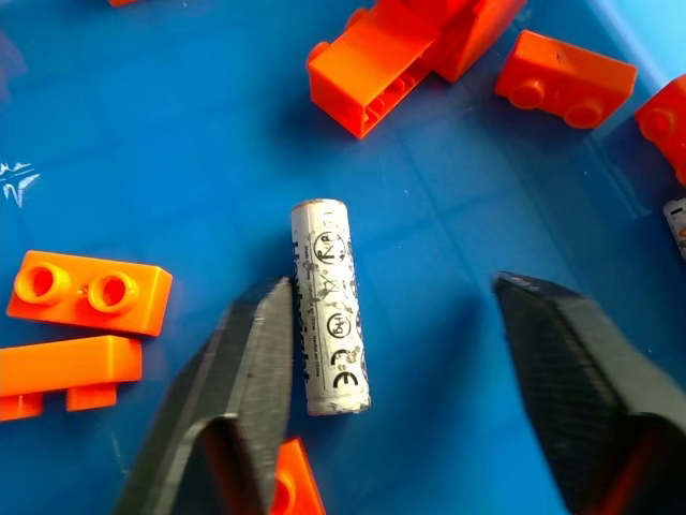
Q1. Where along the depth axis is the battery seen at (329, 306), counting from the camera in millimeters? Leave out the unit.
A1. 96

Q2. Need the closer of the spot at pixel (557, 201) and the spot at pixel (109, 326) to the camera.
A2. spot at pixel (109, 326)

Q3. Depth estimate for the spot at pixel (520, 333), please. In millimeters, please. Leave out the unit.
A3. 90

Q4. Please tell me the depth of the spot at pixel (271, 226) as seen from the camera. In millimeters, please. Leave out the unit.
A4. 116

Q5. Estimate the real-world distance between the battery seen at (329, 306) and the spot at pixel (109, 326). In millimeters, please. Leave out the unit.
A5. 52

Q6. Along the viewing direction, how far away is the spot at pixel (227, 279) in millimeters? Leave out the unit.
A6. 112

